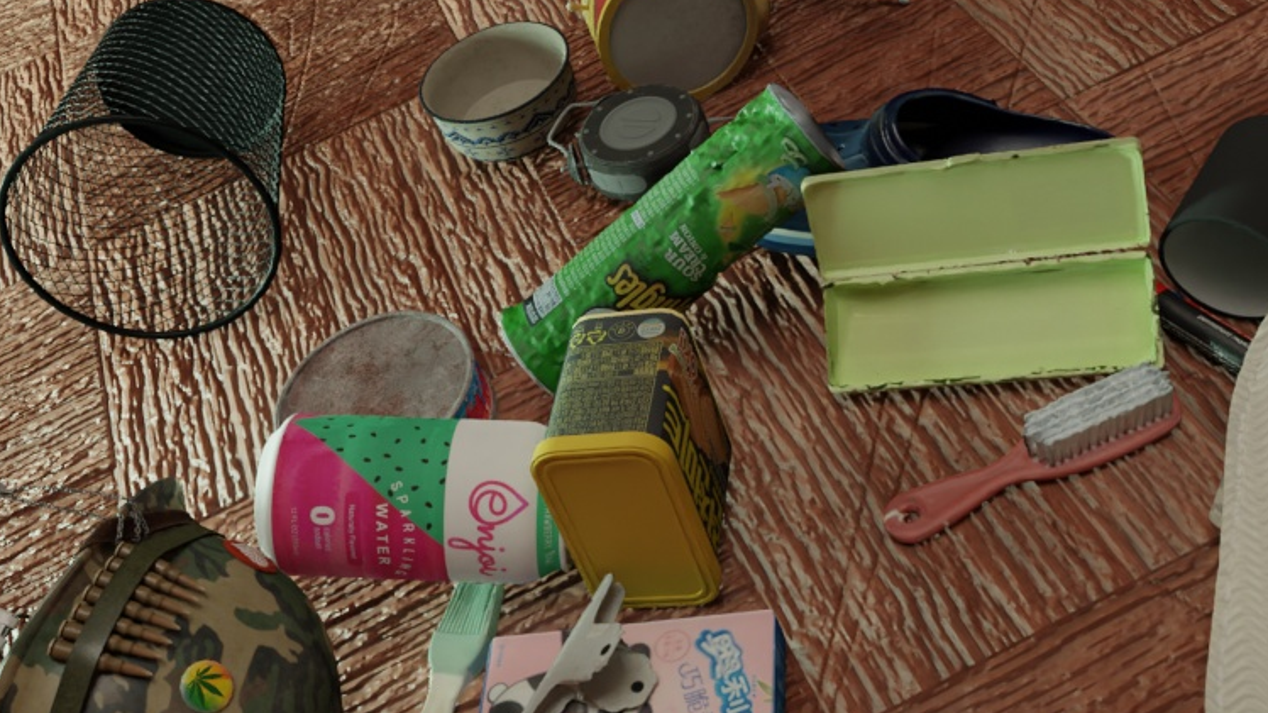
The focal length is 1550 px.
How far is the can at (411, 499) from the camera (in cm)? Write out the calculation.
Edge pixels: (255, 509), (553, 519)
Real size ≈ 16.4 cm
Size in the image = √((553 − 255)² + (519 − 509)²) = 298 px
Distance = focal length × real size ÷ size in the image = 1550 × 16.4 ÷ 298 = 85.3 cm
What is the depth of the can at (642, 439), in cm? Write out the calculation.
Edge pixels: (656, 307), (633, 607)
Real size ≈ 15.9 cm
Size in the image = √((656 − 633)² + (607 − 307)²) = 301 px
Distance = focal length × real size ÷ size in the image = 1550 × 15.9 ÷ 301 = 81.9 cm
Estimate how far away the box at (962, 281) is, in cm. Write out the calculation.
Edge pixels: (820, 285), (1151, 244)
Real size ≈ 18.6 cm
Size in the image = √((1151 − 820)² + (285 − 244)²) = 334 px
Distance = focal length × real size ÷ size in the image = 1550 × 18.6 ÷ 334 = 86.3 cm
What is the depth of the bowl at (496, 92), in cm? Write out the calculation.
Edge pixels: (418, 92), (574, 92)
Real size ≈ 11.5 cm
Size in the image = 574 − 418 = 156 px
Distance = focal length × real size ÷ size in the image = 1550 × 11.5 ÷ 156 = 114.3 cm
